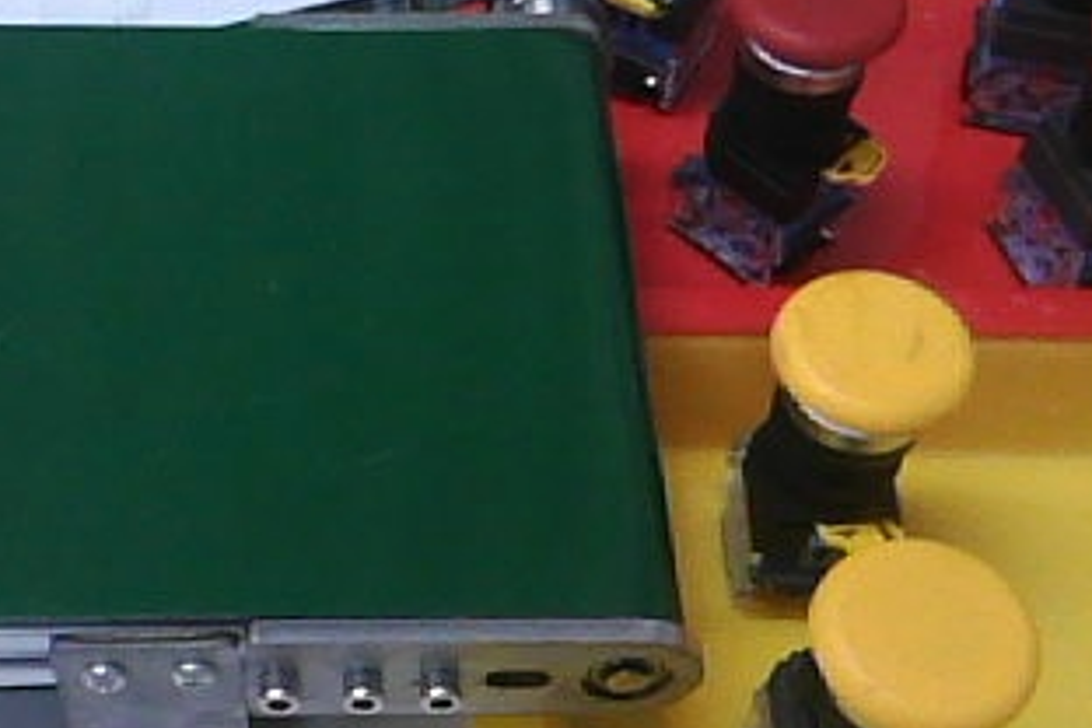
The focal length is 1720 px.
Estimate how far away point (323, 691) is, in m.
0.30
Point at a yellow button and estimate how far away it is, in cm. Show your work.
Pixel: (929, 645)
Edges: (830, 689), (1018, 595)
Size in the image = √((1018 − 830)² + (689 − 595)²) = 210 px
Actual size ≈ 3.7 cm
Distance from the camera = focal length × actual size ÷ size in the image = 1720 × 3.7 ÷ 210 = 30.3 cm
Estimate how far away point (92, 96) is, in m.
0.36
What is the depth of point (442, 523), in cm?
30.9
